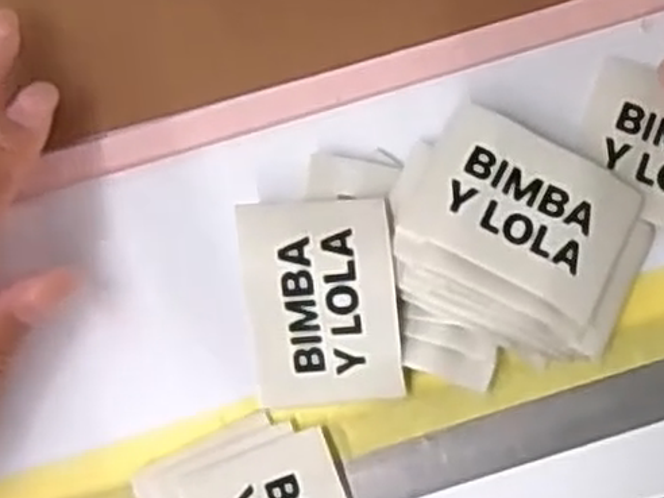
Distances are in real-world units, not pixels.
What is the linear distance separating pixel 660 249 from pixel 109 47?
167mm

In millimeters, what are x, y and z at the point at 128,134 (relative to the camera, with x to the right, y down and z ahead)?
(-57, -32, 276)

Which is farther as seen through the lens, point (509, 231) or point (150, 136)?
point (150, 136)

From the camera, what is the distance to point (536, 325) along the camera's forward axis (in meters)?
0.252

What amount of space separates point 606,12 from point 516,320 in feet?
0.307

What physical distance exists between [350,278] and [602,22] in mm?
104

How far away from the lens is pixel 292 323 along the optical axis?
26.1cm

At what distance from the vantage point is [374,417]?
0.872 feet

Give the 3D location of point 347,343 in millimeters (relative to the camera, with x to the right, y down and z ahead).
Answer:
(4, 26, 261)

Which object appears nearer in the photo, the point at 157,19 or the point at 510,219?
the point at 510,219

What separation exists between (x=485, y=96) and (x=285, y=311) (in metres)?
0.083

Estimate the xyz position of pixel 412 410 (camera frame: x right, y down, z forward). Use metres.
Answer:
(0.022, 0.045, 0.265)

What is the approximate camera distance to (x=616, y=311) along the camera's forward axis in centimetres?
25.7

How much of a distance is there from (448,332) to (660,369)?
61 mm

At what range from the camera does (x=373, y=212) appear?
261 millimetres

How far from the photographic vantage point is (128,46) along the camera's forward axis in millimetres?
280

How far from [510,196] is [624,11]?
67mm

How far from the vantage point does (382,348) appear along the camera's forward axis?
0.845 ft

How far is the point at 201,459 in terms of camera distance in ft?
0.865

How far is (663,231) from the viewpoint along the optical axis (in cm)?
26.1
